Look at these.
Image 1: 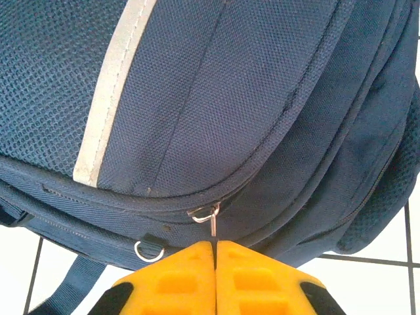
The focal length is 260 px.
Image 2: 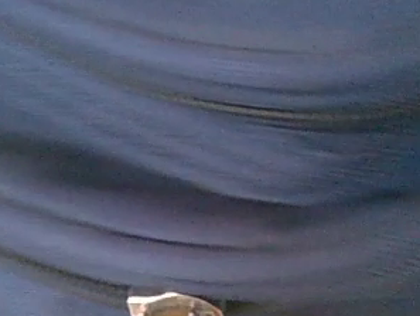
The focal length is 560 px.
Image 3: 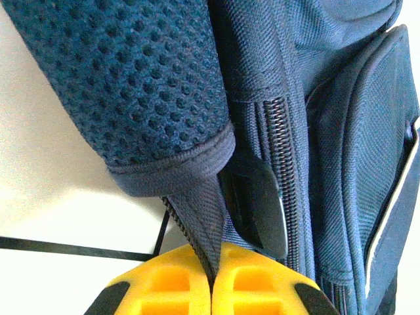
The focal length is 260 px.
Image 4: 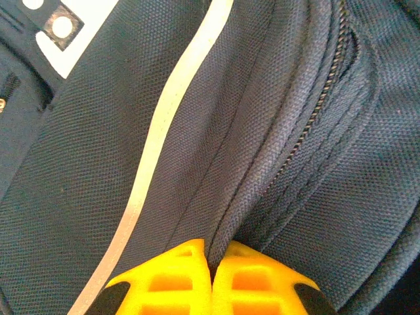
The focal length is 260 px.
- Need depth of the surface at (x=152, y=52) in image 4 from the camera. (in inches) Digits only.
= 5
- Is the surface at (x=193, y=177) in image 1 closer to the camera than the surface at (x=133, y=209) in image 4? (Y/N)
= Y
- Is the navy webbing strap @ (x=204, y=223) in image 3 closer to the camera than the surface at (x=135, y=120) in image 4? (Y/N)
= Y
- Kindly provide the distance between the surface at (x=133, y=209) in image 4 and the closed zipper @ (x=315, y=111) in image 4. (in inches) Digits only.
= 4
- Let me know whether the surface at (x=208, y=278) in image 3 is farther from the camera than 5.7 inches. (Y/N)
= N
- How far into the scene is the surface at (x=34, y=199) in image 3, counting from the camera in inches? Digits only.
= 4
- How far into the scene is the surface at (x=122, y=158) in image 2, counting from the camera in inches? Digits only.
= 4
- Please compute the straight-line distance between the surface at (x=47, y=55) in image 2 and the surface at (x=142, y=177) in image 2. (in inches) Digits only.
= 1
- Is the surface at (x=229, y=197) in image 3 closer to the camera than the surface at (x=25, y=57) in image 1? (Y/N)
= N
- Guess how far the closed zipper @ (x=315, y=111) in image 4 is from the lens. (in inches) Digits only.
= 3
